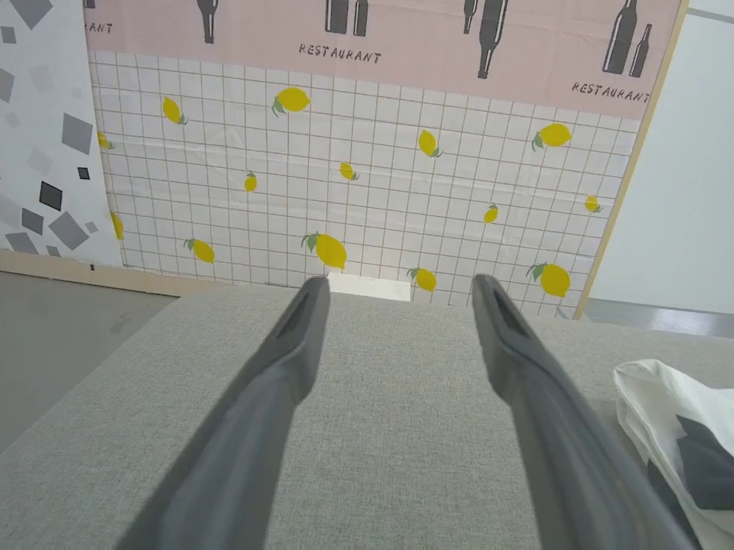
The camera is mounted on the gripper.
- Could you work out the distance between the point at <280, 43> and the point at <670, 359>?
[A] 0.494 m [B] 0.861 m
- [B]
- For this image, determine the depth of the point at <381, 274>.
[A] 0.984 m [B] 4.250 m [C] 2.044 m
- [A]
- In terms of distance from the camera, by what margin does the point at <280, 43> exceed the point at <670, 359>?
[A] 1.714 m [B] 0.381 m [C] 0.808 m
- [B]
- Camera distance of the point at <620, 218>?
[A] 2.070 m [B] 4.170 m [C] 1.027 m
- [C]
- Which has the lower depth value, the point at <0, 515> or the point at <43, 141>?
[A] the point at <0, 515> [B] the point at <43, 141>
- [A]
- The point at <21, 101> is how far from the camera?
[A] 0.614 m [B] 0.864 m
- [B]
